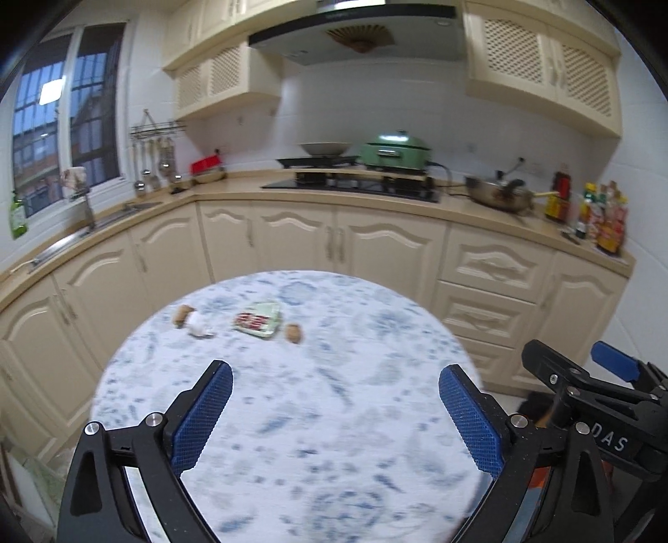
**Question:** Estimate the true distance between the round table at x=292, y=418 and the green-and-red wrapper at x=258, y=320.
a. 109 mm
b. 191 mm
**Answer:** b

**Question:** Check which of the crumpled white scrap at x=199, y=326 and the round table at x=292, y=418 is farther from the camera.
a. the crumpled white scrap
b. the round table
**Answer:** a

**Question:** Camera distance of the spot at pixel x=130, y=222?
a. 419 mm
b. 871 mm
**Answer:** b

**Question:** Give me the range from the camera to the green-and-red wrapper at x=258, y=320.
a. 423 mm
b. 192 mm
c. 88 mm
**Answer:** a

